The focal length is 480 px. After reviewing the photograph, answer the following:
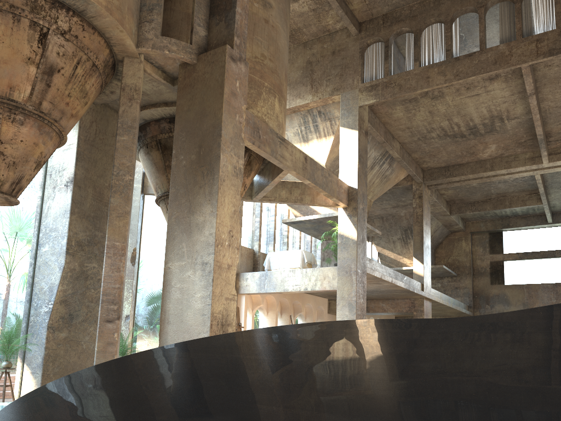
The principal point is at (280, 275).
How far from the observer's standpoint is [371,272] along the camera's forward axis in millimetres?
14595

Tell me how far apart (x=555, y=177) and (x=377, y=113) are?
10.1 meters

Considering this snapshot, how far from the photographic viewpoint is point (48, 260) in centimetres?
948

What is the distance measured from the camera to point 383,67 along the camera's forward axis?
1453 cm

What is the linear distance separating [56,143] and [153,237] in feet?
160

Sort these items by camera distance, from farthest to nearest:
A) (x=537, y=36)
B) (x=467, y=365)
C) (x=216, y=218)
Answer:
(x=537, y=36), (x=216, y=218), (x=467, y=365)

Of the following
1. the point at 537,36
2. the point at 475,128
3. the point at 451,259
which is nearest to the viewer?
the point at 537,36

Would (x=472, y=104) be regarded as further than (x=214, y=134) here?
Yes

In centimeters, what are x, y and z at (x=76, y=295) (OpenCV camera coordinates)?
(-404, 40, 952)

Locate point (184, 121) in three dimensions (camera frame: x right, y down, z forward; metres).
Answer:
(-1.66, -2.65, 8.31)

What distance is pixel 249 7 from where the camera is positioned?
1067cm

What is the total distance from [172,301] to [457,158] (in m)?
15.4

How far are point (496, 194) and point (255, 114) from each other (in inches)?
666

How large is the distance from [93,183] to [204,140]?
3154 mm

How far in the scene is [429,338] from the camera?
95 centimetres

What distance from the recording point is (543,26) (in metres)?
12.3

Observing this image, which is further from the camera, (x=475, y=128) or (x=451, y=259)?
(x=451, y=259)

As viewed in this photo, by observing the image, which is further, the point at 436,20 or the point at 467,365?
the point at 436,20

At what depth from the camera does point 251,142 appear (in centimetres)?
1004

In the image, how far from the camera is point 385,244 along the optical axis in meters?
27.1

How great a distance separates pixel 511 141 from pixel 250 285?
11.0m

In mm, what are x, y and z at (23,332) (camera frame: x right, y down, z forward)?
(-17912, 3963, 33599)

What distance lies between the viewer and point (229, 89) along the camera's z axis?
8.04 metres
